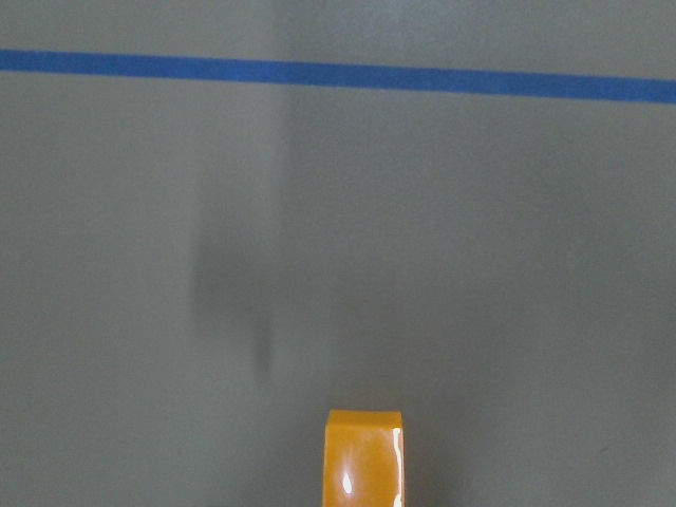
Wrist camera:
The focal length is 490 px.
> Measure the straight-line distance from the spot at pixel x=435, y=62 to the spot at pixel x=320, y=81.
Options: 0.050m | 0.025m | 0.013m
0.050m
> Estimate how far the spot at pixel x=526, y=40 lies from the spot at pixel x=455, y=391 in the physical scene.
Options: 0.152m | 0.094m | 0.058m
0.152m
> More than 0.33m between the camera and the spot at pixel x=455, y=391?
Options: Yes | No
No
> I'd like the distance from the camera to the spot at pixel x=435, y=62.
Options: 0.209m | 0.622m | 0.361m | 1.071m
0.209m
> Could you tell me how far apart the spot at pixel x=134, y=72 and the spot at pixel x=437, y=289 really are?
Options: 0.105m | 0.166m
0.166m
